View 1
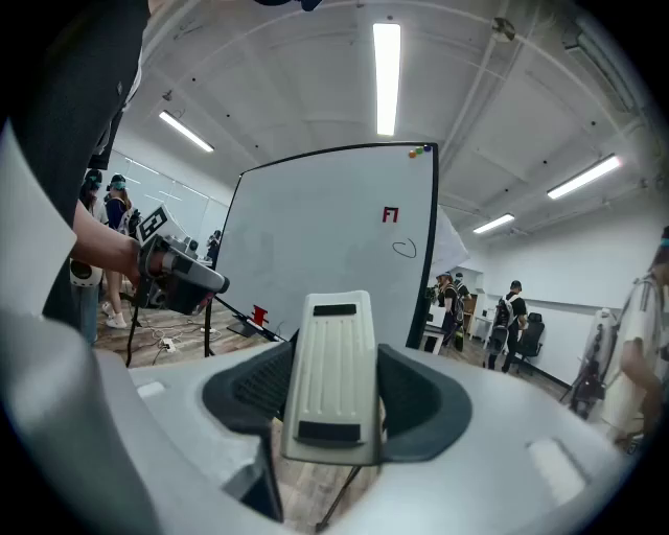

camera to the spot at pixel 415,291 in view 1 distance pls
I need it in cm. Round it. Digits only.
47

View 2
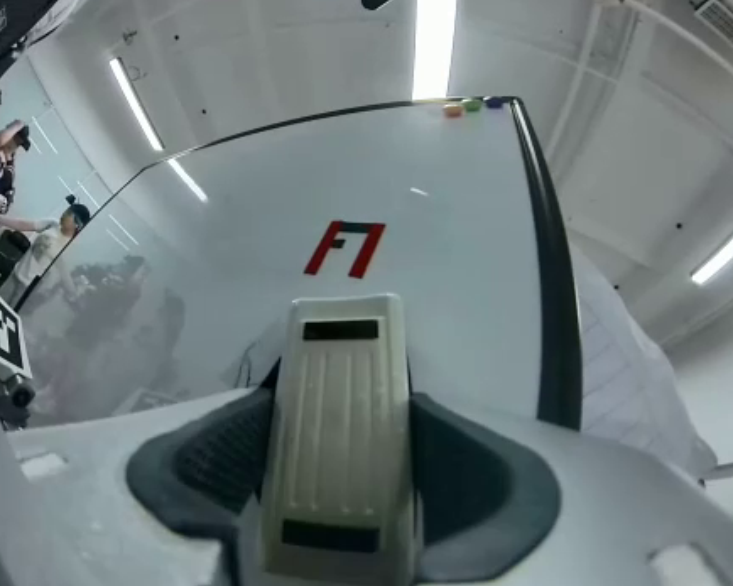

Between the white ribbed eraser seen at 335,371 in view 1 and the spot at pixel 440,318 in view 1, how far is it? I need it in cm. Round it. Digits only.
267

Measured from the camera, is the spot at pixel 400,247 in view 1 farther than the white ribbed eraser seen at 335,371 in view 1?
yes

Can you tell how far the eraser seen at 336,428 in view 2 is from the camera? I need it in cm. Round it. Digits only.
9

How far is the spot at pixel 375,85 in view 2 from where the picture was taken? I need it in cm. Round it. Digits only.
156

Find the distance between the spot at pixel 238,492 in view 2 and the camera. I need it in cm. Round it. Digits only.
7

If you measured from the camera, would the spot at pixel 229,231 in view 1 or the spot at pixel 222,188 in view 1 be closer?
spot at pixel 229,231 in view 1

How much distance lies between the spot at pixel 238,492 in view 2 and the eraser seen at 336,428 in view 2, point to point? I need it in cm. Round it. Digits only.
4

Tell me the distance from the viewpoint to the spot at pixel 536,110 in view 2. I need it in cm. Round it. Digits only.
144

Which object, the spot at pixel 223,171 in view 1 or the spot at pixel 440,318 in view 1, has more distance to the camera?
spot at pixel 223,171 in view 1

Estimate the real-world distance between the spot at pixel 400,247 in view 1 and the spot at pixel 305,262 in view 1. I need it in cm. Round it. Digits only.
37

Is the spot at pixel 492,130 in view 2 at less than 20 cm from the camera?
no

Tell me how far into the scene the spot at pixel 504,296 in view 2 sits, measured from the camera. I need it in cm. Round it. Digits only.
14

